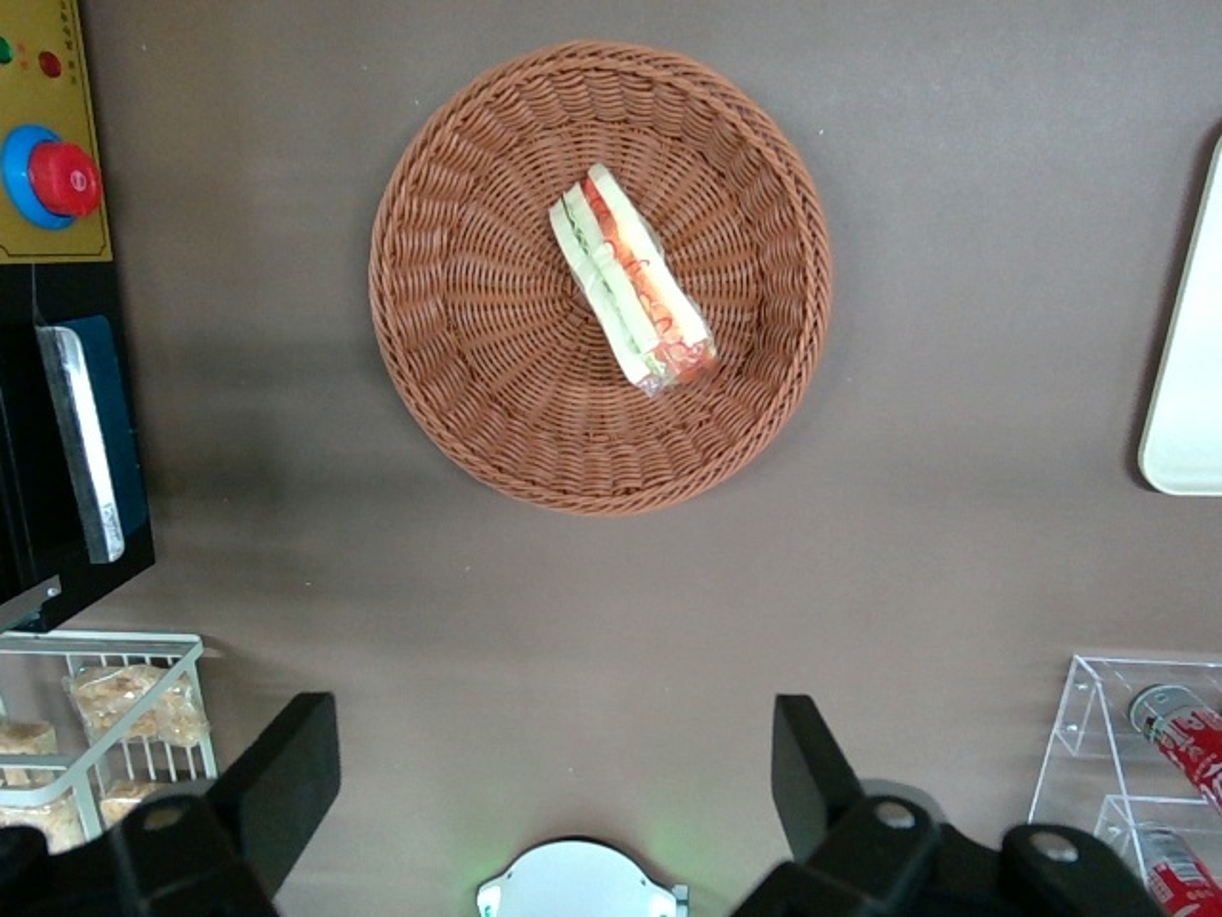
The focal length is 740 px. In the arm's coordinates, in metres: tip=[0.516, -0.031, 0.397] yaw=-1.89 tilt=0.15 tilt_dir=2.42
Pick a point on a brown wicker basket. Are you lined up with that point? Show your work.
Brown wicker basket: at (499, 358)
Spot straight below the gripper: (626, 381)
Gap right in the image ~ -0.090 m
Gap up in the image ~ 0.017 m
Image right, in the arm's axes = (cos(yaw), sin(yaw)) = (cos(-1.89), sin(-1.89)) = (-0.314, -0.949)
Image up, in the arm's axes = (-sin(yaw), cos(yaw)) = (0.949, -0.314)
Move = gap right * image right + gap up * image up = -0.090 * (-0.314, -0.949) + 0.017 * (0.949, -0.314) = (0.044, 0.080) m
Target = tip + move = (0.516, -0.031) + (0.044, 0.080) = (0.560, 0.049) m
Distance to move = sqrt(0.044**2 + 0.080**2) = 0.091 m
Lined up (within 0.02 m)? 0.091 >= 0.02, so no
